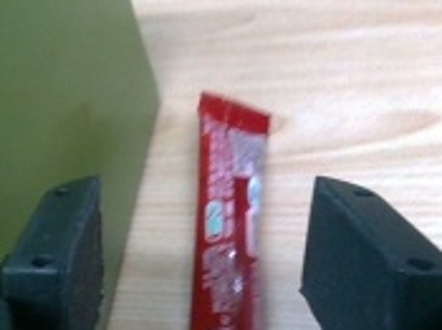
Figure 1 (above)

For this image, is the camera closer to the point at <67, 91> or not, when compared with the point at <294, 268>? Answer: yep
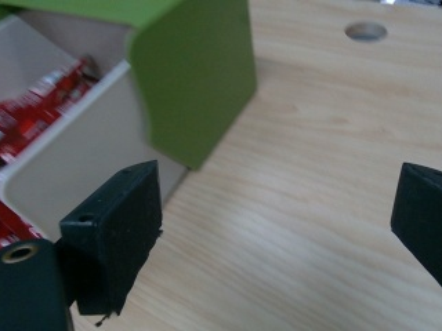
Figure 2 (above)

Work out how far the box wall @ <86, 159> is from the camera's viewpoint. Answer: 16.4 cm
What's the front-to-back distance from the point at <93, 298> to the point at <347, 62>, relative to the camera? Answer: 25.1 cm
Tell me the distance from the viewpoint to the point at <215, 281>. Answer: 20.0 cm
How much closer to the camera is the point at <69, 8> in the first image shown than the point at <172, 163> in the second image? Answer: 9.8 cm
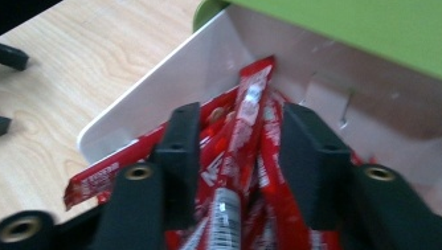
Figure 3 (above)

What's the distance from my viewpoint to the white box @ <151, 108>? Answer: 15.5 cm
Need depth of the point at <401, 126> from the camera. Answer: 16.7 cm
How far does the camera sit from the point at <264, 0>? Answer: 15.1 cm
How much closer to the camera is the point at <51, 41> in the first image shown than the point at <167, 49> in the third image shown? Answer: 20.1 cm
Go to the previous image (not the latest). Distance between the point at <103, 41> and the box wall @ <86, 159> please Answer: 11.9 cm
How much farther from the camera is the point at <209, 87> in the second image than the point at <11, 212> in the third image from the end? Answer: 14.3 cm
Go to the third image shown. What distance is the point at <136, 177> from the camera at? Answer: 6.9 cm
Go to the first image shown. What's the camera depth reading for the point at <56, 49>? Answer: 13.0 cm
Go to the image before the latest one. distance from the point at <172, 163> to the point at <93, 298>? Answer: 16.9 cm
